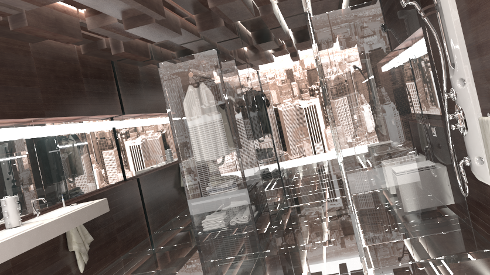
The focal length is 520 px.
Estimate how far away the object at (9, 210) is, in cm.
425.1
